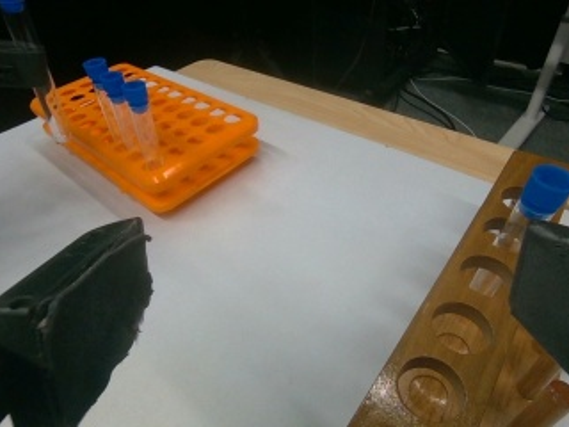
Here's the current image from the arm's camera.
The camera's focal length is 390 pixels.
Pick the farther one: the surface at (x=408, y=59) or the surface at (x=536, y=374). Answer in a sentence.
Comparing the surface at (x=408, y=59) with the surface at (x=536, y=374), the object at greater depth is the surface at (x=408, y=59).
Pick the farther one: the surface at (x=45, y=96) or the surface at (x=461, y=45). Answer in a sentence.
Comparing the surface at (x=45, y=96) with the surface at (x=461, y=45), the object at greater depth is the surface at (x=461, y=45).
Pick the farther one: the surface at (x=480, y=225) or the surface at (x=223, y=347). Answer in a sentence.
Comparing the surface at (x=480, y=225) with the surface at (x=223, y=347), the object at greater depth is the surface at (x=223, y=347).
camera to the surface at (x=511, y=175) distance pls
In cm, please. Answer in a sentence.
The camera depth at the surface at (x=511, y=175) is 21.4 cm.
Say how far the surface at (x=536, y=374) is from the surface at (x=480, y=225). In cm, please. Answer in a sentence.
A string stretched from the surface at (x=536, y=374) to the surface at (x=480, y=225) would measure 7.5 cm.
